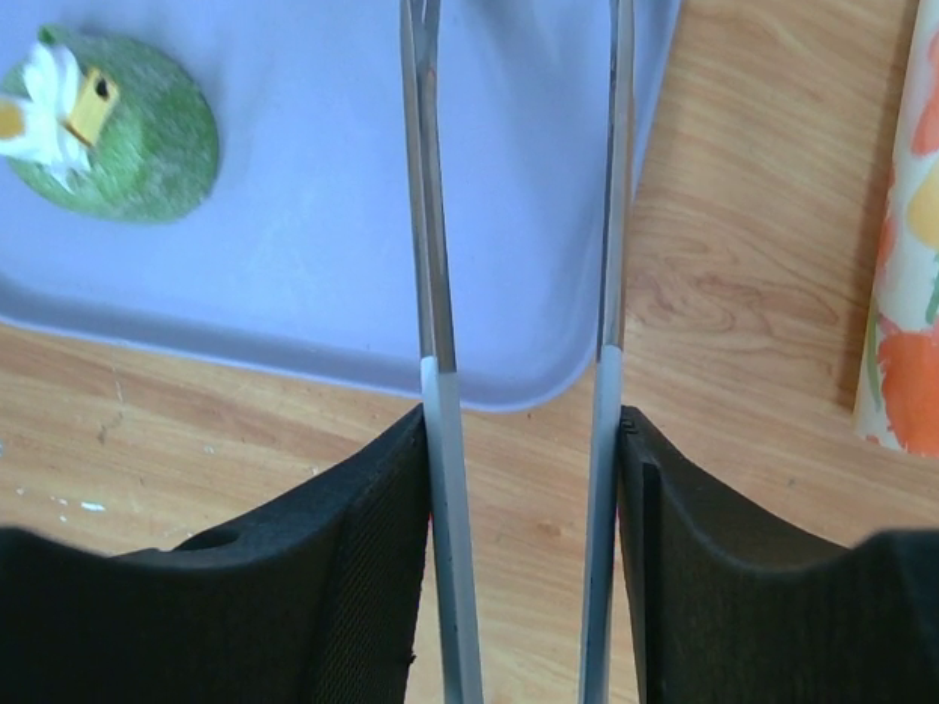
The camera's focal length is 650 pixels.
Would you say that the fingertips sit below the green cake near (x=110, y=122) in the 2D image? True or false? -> True.
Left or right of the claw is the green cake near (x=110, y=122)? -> Left, no doubt.
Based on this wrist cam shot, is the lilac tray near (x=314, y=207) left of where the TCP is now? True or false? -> True
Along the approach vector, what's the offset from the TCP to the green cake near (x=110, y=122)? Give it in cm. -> 7.6 cm forward.
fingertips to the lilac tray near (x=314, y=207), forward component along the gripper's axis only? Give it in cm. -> Close to 8.9 cm.
